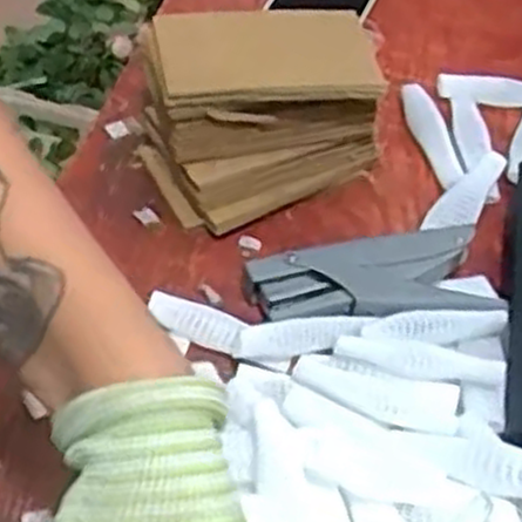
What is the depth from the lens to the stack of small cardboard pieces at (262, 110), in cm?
60.0
